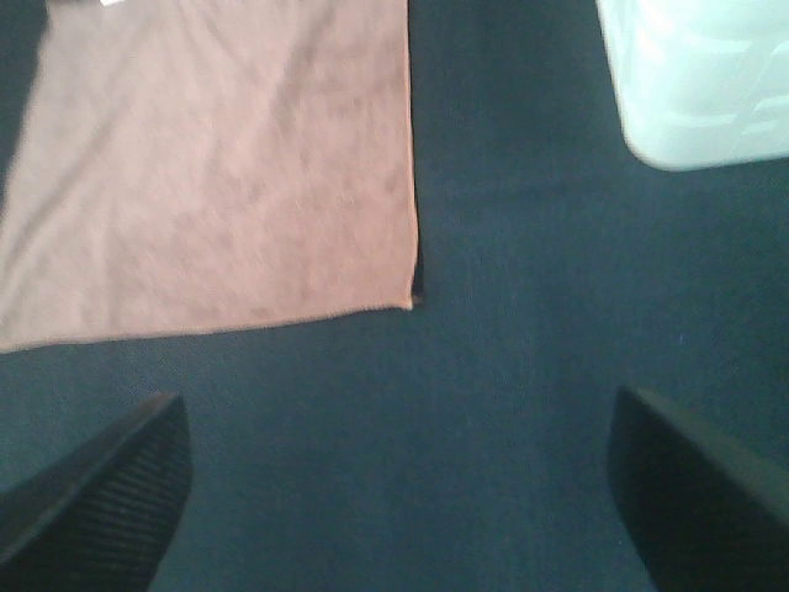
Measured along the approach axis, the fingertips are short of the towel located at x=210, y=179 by 35.2 cm.
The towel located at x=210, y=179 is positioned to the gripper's left.
